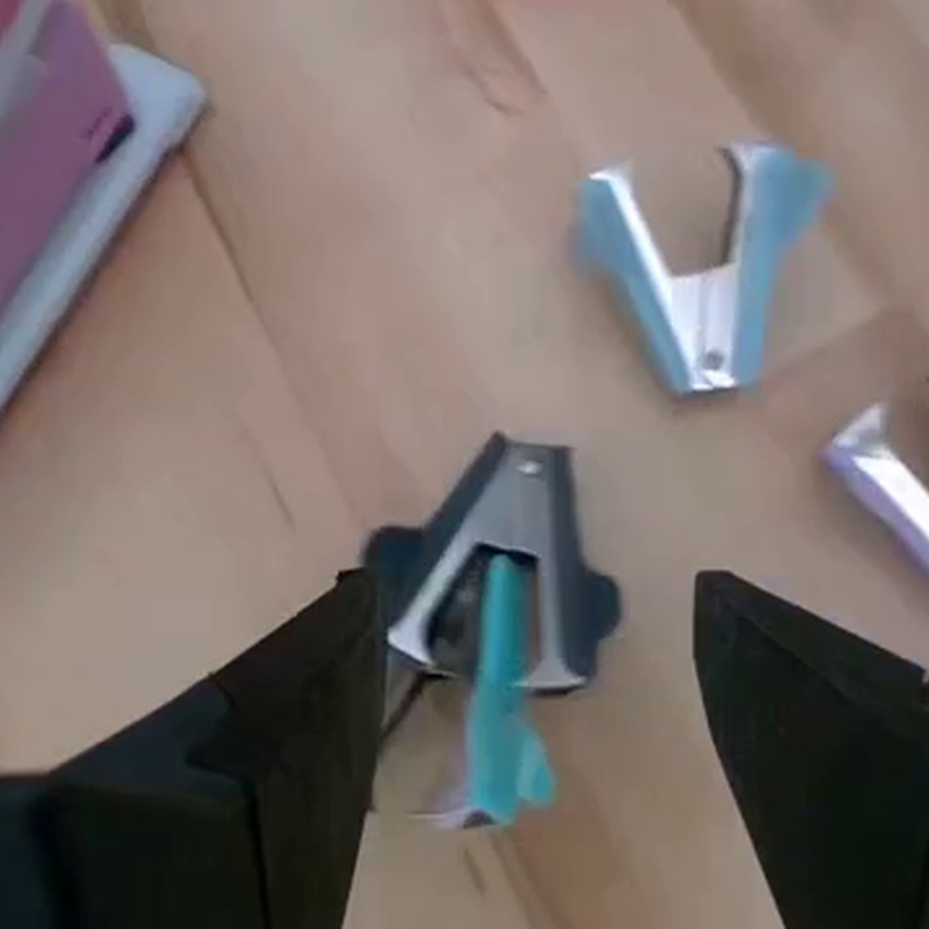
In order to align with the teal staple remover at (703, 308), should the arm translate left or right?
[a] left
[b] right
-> b
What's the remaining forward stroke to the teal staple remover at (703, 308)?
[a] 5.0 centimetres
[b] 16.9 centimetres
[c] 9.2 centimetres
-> c
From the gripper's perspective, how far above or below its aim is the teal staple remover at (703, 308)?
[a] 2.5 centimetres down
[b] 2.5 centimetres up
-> b
